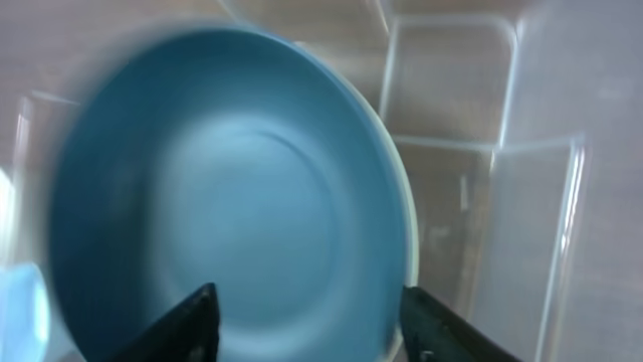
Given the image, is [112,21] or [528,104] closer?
[528,104]

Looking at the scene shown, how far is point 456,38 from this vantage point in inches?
7.75

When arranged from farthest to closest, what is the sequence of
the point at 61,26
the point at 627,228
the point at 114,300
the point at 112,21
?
the point at 61,26 > the point at 112,21 > the point at 114,300 > the point at 627,228

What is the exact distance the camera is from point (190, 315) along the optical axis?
72 mm

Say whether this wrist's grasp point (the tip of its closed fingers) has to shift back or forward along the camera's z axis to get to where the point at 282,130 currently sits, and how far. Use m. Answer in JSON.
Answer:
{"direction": "forward", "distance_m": 0.087}

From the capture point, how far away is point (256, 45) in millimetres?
153

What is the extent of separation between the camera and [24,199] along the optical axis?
0.323 meters

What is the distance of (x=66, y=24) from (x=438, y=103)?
1.174ft

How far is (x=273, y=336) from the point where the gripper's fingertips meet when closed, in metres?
0.111

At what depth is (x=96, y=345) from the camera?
18.1 cm

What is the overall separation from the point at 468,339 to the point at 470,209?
0.141m

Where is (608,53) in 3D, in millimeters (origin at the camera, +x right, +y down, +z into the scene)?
(154, -67, 172)

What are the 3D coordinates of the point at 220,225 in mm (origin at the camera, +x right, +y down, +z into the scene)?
(-60, 28, 200)

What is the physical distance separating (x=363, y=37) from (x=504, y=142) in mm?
110

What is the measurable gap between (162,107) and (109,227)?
0.081 meters

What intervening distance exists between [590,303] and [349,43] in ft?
0.670

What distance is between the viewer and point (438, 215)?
7.69 inches

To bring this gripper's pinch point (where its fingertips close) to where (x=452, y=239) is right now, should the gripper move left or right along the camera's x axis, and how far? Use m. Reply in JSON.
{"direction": "right", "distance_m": 0.079}

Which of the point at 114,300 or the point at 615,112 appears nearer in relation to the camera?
the point at 615,112

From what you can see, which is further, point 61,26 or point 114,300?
point 61,26

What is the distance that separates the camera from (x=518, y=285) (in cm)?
18.0

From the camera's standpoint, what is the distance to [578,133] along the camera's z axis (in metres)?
0.175

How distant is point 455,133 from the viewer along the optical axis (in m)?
0.195

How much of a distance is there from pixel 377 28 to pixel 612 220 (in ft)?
0.565

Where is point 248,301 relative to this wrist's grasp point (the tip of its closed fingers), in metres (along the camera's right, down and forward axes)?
(-0.042, 0.038, 0.099)

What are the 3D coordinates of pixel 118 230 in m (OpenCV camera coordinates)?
(-0.122, 0.031, 0.197)

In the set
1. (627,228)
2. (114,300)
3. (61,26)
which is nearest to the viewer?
(627,228)
